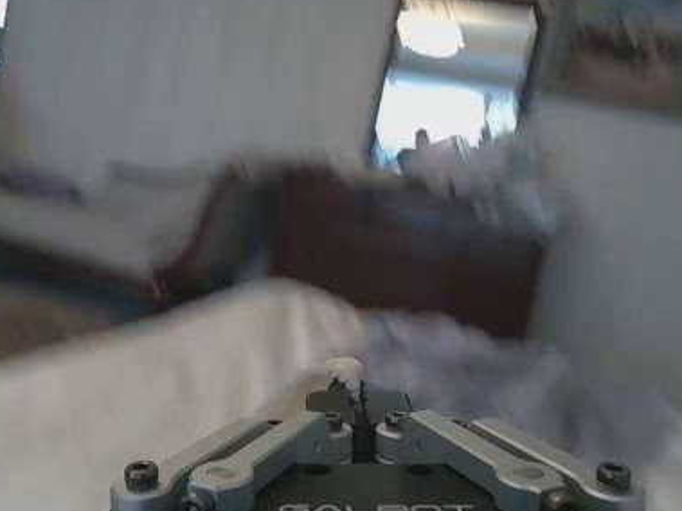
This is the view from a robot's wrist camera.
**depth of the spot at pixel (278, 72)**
342 centimetres

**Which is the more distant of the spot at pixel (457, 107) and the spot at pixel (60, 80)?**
the spot at pixel (60, 80)

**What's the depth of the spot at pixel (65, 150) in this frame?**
380 centimetres

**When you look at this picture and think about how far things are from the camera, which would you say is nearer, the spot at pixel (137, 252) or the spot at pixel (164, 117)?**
the spot at pixel (137, 252)

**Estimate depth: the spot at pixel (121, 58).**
366 centimetres

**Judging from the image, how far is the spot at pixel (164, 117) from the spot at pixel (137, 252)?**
101 centimetres

